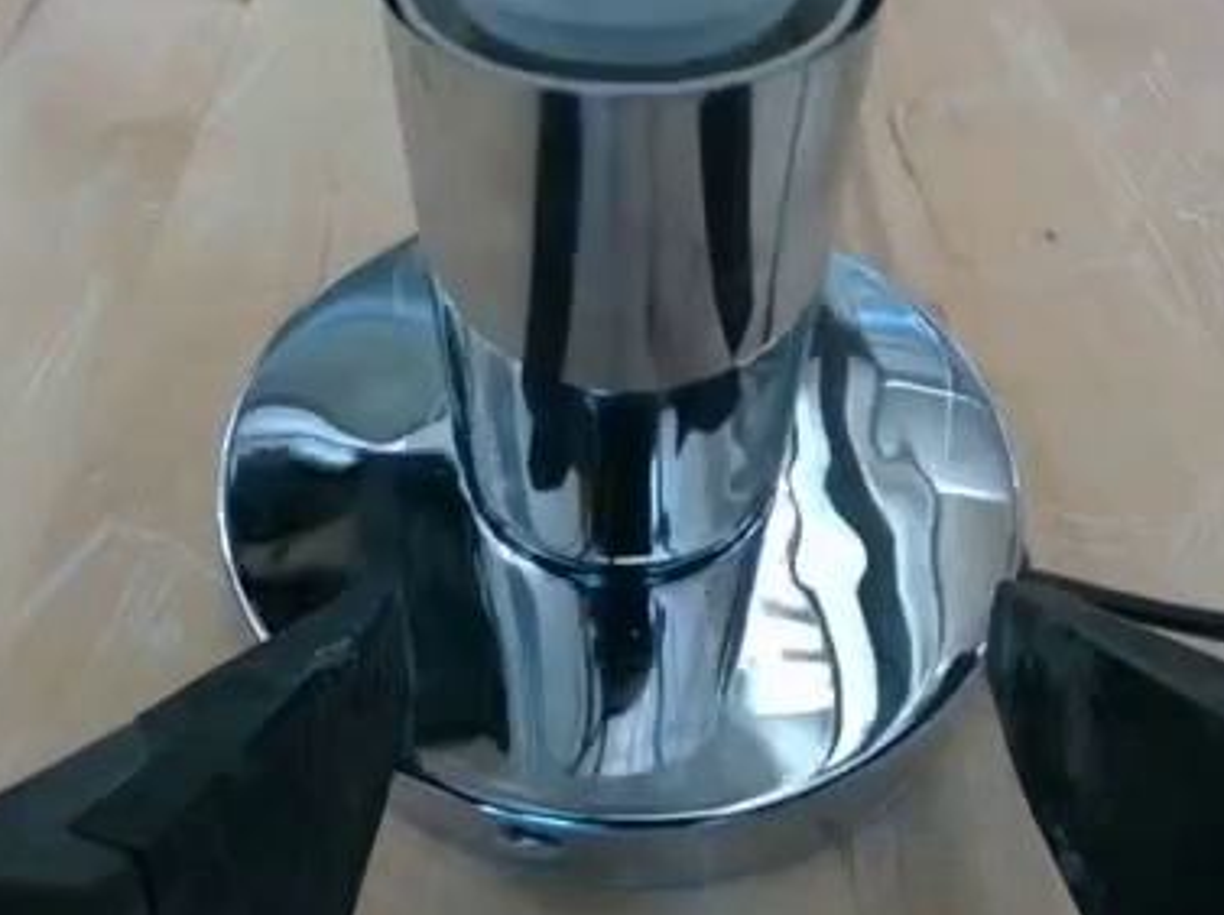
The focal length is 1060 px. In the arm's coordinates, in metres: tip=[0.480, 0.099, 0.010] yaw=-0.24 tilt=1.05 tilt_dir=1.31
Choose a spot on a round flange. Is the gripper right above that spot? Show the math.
Round flange: pixel (829, 618)
Going straight down, the gripper lands at: (689, 680)
Error right in the picture ≈ 0.017 m
Error up in the picture ≈ 0.009 m
Picture right, in the arm's axes = (cos(yaw), sin(yaw)) = (cos(-0.24), sin(-0.24)) = (0.971, -0.238)
Picture up, in the arm's axes = (-sin(yaw), cos(yaw)) = (0.238, 0.971)
Move = error right · picture right + error up · picture up = 0.017 · (0.971, -0.238) + 0.009 · (0.238, 0.971) = (0.019, 0.005) m
Goal = tip + move = (0.480, 0.099) + (0.019, 0.005) = (0.499, 0.104) m
Distance to move = √(0.019² + 0.005²) = 0.01965 m
Lined up (within 0.02 m)? 0.01965 < 0.02, so yes
